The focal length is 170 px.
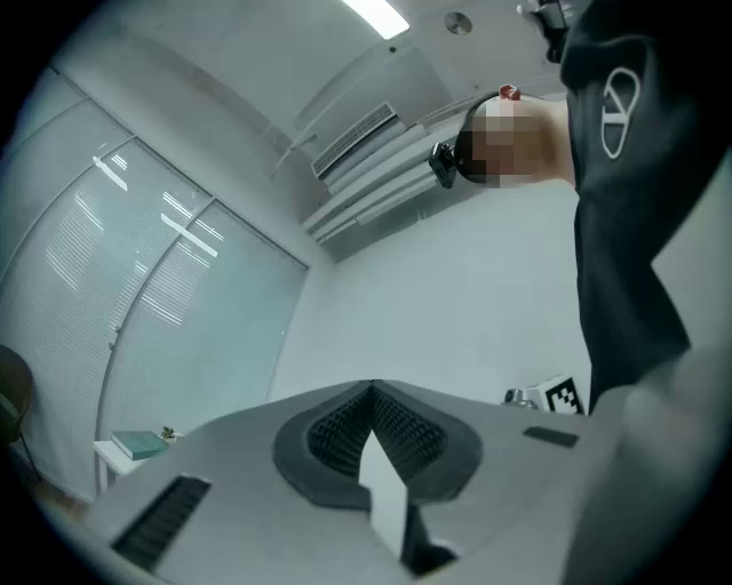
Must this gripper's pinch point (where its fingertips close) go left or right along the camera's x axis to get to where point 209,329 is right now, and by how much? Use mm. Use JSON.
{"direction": "left", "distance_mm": 1063}

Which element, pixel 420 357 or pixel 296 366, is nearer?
pixel 420 357

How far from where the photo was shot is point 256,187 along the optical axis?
54.83 inches

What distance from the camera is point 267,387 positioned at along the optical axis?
3.612 feet

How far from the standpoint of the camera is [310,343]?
1.510 metres

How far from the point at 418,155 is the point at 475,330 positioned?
51.32 inches

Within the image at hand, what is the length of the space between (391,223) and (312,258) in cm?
91.8

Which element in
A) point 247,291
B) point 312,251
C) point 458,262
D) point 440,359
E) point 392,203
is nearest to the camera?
point 440,359

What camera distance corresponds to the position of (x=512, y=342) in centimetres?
62.3

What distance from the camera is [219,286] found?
40.56 inches

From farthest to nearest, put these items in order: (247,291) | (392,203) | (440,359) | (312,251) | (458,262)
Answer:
(312,251)
(392,203)
(247,291)
(458,262)
(440,359)

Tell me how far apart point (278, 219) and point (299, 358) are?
134.0 centimetres

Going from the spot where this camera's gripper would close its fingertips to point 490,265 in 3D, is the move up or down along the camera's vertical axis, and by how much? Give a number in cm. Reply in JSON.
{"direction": "up", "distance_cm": 21.6}

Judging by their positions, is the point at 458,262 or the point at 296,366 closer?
the point at 458,262

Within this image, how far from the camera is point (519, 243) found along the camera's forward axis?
2.592ft

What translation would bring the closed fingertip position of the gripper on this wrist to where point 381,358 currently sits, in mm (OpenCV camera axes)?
(84, 345, 910)

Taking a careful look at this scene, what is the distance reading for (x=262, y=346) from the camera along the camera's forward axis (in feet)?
3.865

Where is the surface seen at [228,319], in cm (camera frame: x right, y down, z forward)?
(-98.8, 18.5, 103.4)

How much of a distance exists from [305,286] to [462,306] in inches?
53.58

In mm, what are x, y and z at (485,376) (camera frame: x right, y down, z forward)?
(528, 368, 632)

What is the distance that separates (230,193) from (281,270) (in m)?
0.864

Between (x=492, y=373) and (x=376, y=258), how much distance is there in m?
1.245

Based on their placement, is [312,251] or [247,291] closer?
[247,291]

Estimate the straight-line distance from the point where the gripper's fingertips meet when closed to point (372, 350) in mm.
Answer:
1032

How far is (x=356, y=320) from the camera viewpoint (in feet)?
4.330

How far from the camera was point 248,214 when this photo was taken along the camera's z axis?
1.299 meters

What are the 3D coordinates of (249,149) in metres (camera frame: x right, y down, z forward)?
(-1.297, -1.616, 1.359)
